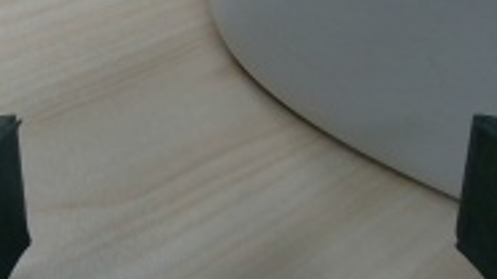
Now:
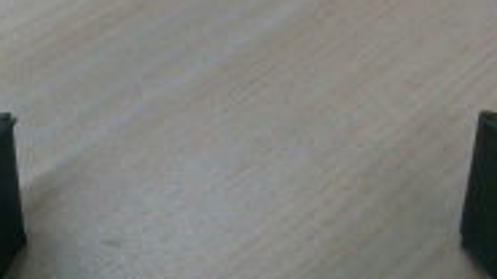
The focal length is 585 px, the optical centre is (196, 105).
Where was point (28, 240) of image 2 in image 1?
moved
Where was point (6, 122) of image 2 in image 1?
on the gripper
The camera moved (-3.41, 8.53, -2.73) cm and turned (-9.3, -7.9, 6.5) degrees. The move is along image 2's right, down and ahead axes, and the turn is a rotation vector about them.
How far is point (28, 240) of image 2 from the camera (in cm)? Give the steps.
In image 1: it moved, so can't triangulate
Estimated depth ≈ 10.5 cm
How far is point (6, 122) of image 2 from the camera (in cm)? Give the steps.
In image 1: it moves with the camera, so can't triangulate
Estimated depth ≈ 8.7 cm
